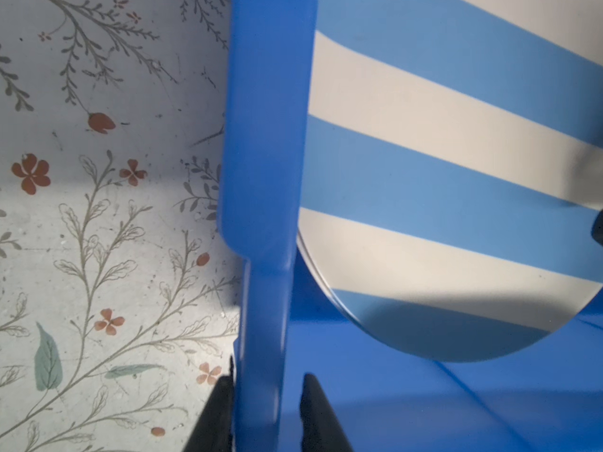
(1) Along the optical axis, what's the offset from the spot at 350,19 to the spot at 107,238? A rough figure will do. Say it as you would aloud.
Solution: three centimetres
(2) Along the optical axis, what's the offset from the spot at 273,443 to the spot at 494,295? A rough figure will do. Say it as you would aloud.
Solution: eight centimetres
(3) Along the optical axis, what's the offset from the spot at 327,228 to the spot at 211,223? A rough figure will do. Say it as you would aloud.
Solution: three centimetres
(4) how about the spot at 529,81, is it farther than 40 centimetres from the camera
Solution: nope
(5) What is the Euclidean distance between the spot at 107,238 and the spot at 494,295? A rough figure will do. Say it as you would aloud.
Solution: twenty centimetres
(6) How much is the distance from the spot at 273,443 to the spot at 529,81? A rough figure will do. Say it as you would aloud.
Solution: eighteen centimetres
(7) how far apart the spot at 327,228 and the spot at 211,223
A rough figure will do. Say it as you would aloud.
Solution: seven centimetres
